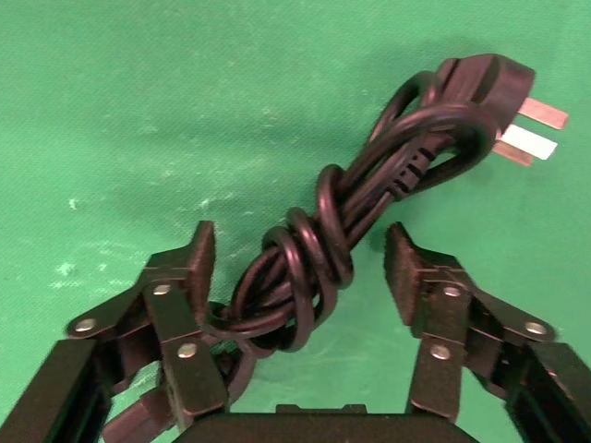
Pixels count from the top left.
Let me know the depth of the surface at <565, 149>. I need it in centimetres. roughly 16.4 cm
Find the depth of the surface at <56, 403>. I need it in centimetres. roughly 7.7 cm
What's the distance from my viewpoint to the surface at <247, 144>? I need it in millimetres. roughly 145 mm
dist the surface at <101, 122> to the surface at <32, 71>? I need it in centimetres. roughly 2.6 cm
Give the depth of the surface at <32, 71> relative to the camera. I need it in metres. roughly 0.129 m
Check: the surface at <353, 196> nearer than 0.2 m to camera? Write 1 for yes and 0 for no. 1
